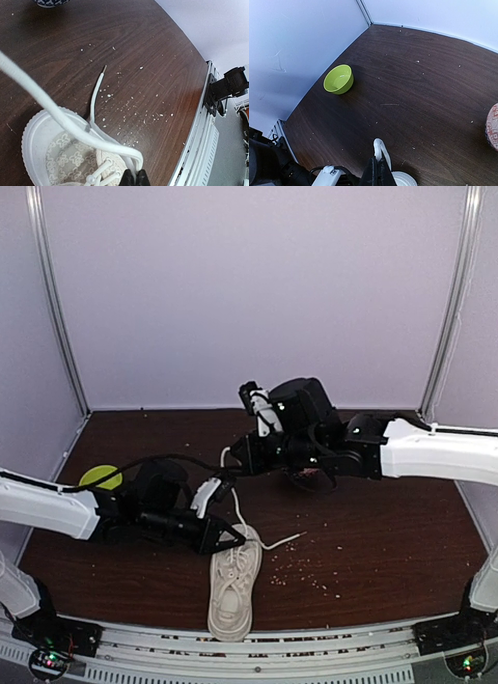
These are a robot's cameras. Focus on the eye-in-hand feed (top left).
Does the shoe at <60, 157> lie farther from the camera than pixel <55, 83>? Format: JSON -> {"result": false}
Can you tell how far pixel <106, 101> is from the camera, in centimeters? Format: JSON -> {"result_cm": 22.2}
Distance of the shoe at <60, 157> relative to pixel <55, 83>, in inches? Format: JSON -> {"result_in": 4.2}
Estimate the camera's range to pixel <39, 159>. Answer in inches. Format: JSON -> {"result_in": 4.1}
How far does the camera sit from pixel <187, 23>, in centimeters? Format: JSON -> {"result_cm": 52.4}
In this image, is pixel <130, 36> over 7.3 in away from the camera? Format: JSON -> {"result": true}
